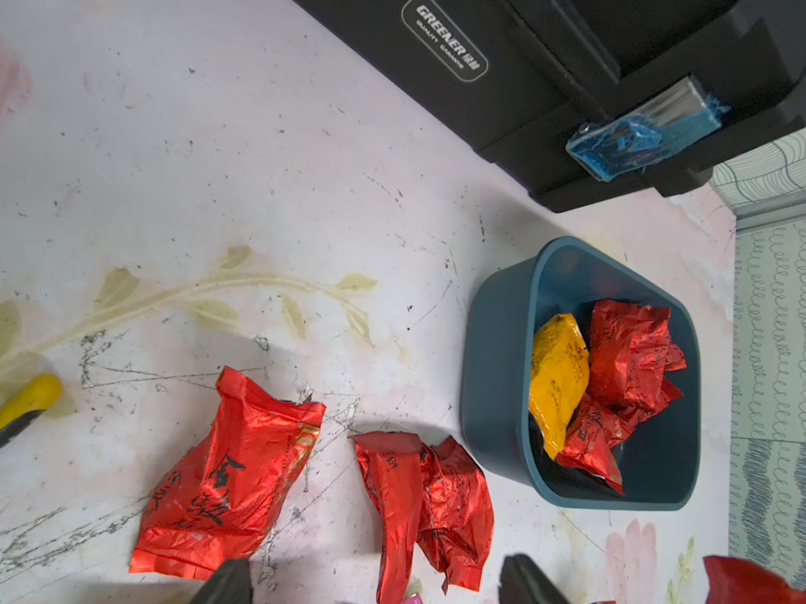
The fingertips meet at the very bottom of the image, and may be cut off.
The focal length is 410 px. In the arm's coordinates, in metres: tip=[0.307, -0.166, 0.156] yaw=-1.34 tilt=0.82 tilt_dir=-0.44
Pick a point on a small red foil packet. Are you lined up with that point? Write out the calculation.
Small red foil packet: at (213, 508)
Where the gripper would land if lowered straight down: (246, 501)
Offset right in the picture ≈ -0.013 m
Offset up in the picture ≈ -0.002 m
Picture right, in the arm's axes = (cos(yaw), sin(yaw)) = (cos(-1.34), sin(-1.34)) = (0.229, -0.973)
Picture up, in the arm's axes = (-sin(yaw), cos(yaw)) = (0.973, 0.229)
Move = offset right × picture right + offset up × picture up = -0.013 × (0.229, -0.973) + (-0.002) × (0.973, 0.229) = (-0.005, 0.012) m
Goal = tip + move = (0.307, -0.166) + (-0.005, 0.012) = (0.302, -0.154) m
Length of the move = √((-0.005)² + 0.012²) = 0.013 m
Lined up (within 0.02 m)? 0.013 < 0.02, so yes
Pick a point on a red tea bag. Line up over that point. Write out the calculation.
Red tea bag: at (455, 533)
Where the gripper would land if lowered straight down: (246, 501)
Offset right in the picture ≈ 0.131 m
Offset up in the picture ≈ -0.035 m
Picture right, in the arm's axes = (cos(yaw), sin(yaw)) = (cos(-1.34), sin(-1.34)) = (0.229, -0.973)
Picture up, in the arm's axes = (-sin(yaw), cos(yaw)) = (0.973, 0.229)
Move = offset right × picture right + offset up × picture up = 0.131 × (0.229, -0.973) + (-0.035) × (0.973, 0.229) = (-0.004, -0.135) m
Goal = tip + move = (0.307, -0.166) + (-0.004, -0.135) = (0.303, -0.301) m
Length of the move = √((-0.004)² + (-0.135)²) = 0.135 m
Already lined up (within 0.02 m)? 0.135 ≥ 0.02, so no
